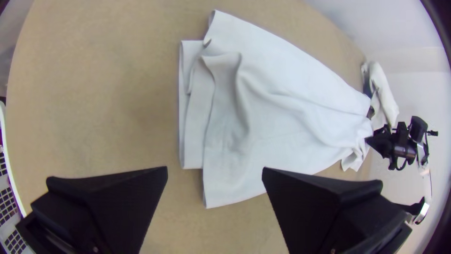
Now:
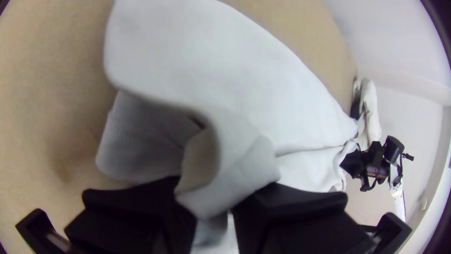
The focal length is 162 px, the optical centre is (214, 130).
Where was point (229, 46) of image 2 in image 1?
[254, 42]
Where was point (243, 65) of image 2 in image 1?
[262, 50]
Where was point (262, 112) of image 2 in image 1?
[277, 72]
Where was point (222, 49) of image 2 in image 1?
[252, 43]
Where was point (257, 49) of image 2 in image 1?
[268, 43]
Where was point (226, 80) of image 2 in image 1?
[256, 56]
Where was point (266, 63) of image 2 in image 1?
[274, 49]
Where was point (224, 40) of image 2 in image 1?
[252, 40]
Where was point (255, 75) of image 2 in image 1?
[269, 55]
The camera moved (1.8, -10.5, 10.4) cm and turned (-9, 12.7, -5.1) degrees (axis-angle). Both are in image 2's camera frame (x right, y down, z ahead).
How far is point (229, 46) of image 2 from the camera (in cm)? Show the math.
Same point in image 1: (254, 42)
Lens distortion: too large to triangulate
Depth by eye ≈ 9.7 cm
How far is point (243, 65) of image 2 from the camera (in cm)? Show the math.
Same point in image 1: (262, 50)
Lens distortion: too large to triangulate
Depth by eye ≈ 10.7 cm
